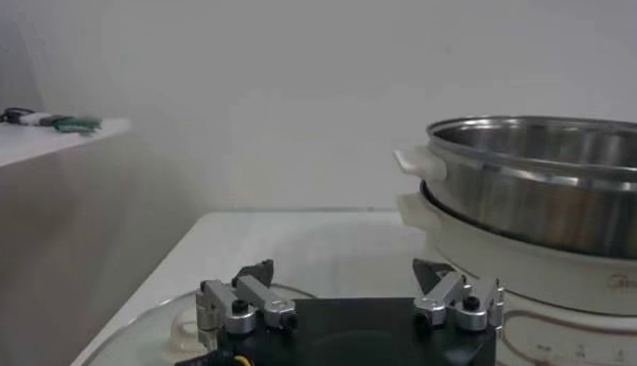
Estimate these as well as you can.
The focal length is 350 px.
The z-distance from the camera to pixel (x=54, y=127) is 519 millimetres.
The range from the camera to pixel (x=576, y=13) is 606 millimetres.
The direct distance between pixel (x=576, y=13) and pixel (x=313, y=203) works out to 603 millimetres.
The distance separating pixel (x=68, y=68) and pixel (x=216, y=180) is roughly 347 millimetres.
